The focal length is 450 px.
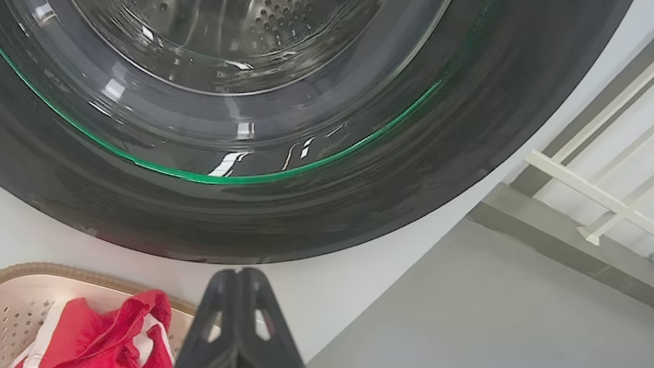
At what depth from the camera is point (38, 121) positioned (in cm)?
32.9

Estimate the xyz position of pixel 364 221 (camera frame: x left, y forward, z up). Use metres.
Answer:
(-0.031, 0.401, -0.032)

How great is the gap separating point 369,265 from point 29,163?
0.327m

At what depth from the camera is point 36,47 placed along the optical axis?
31.6 cm

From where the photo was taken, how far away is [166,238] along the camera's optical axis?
38.5cm

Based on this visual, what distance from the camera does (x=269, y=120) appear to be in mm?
400

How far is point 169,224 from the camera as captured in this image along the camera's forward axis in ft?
1.253

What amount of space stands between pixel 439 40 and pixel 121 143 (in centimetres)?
26.3

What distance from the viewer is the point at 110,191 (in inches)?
14.26

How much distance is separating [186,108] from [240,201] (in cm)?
9.3

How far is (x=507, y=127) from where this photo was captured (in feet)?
1.197

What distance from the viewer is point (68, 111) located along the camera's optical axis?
1.117 ft

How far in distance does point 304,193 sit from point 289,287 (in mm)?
136

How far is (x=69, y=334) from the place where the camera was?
1.213ft

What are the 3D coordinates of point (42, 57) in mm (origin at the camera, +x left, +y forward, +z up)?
(217, 322, 100)

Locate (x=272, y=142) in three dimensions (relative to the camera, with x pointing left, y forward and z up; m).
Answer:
(0.048, 0.399, 0.037)

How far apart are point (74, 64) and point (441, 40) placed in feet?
0.931

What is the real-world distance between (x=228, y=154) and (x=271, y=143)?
39 millimetres
